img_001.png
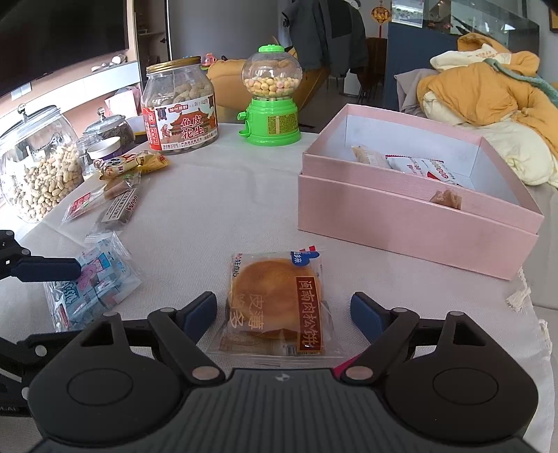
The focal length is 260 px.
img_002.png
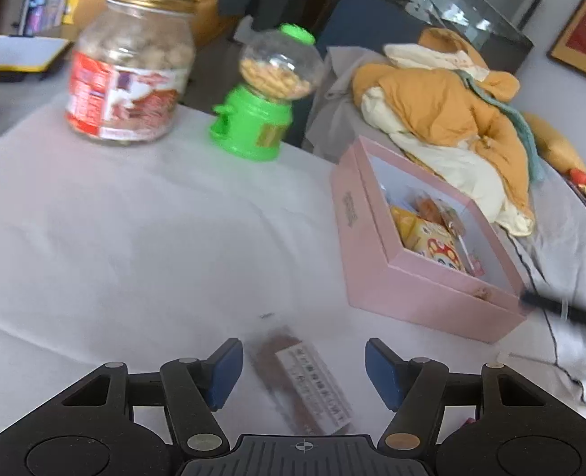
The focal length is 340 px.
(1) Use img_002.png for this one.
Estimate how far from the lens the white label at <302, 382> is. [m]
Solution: 0.186m
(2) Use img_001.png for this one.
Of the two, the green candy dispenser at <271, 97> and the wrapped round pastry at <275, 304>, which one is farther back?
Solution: the green candy dispenser
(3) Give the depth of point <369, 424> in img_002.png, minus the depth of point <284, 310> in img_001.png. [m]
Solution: 0.054m
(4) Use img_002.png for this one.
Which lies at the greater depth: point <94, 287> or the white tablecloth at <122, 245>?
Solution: the white tablecloth at <122, 245>
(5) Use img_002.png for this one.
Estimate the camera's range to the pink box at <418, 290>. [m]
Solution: 0.245m
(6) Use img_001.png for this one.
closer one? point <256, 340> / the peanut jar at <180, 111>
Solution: point <256, 340>
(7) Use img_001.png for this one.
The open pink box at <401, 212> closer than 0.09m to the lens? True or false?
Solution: false
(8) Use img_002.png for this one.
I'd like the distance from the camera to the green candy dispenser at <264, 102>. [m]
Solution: 0.325m
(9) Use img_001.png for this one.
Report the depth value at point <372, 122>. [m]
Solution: 0.302m
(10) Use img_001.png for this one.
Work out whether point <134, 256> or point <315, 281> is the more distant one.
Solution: point <134, 256>
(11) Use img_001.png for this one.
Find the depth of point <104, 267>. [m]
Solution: 0.162m
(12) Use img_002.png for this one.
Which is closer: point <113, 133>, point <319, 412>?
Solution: point <319, 412>
